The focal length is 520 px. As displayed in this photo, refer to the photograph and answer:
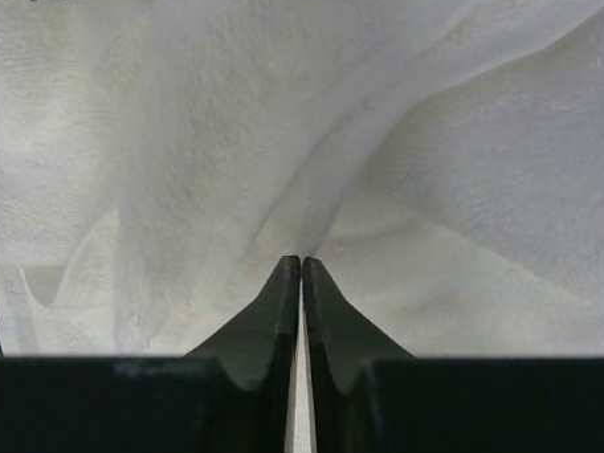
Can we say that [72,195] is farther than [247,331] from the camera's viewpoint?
Yes

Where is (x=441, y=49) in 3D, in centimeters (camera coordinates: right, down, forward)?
(3.6, -4.5, 12.9)

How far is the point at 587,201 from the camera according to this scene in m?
0.142

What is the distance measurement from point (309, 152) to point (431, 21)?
4.6 cm

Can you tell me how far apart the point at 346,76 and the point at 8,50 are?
94 millimetres

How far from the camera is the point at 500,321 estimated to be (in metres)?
0.167

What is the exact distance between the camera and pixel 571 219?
0.143 meters

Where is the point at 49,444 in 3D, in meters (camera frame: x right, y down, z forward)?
(-0.015, 0.013, 0.032)

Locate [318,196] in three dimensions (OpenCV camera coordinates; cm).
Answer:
(0.5, -0.9, 14.9)

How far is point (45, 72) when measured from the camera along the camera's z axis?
0.491ft

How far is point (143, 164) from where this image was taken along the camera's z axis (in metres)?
0.149

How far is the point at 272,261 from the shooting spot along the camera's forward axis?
162 mm

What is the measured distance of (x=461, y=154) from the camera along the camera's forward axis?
0.143m

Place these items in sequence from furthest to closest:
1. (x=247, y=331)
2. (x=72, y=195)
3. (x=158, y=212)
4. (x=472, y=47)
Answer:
(x=72, y=195), (x=158, y=212), (x=472, y=47), (x=247, y=331)

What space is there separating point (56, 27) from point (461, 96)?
0.114 m

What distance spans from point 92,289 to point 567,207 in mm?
152

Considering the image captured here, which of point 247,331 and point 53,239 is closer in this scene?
point 247,331

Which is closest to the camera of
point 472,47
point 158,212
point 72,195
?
point 472,47

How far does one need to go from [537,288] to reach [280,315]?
0.312 feet

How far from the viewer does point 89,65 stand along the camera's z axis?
149mm

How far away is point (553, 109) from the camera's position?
13.7 cm

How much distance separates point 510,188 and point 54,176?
14.3 cm
